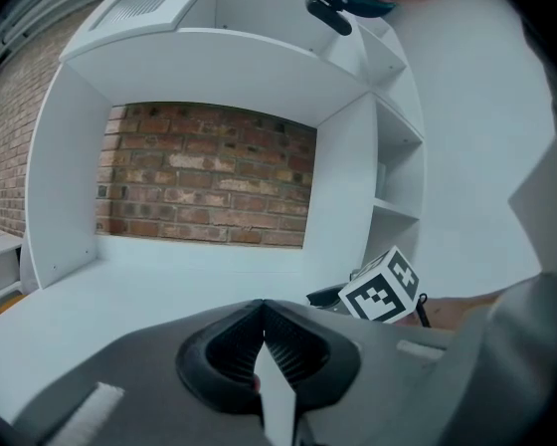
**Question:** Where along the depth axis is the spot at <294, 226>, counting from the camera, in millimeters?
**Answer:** Estimated at 584 mm.

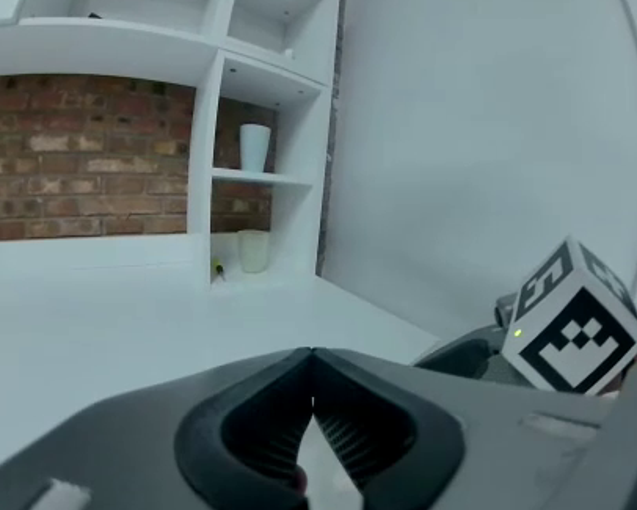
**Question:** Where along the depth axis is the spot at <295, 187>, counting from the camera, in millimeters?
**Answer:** Estimated at 650 mm.

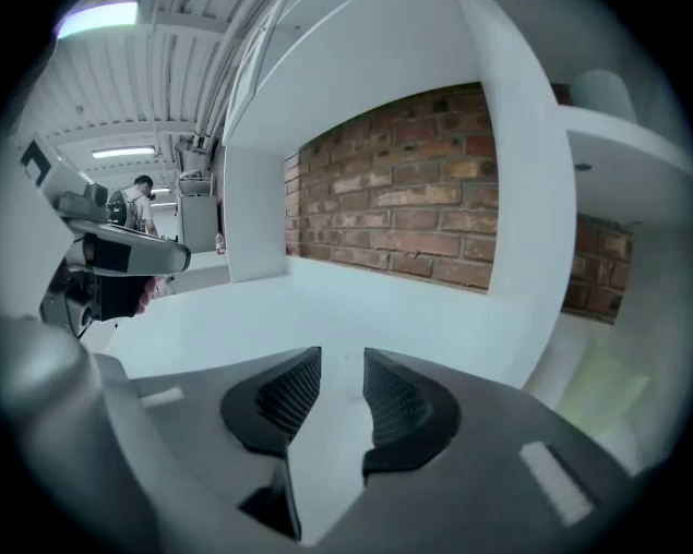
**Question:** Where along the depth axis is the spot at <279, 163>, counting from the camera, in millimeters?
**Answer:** Estimated at 564 mm.

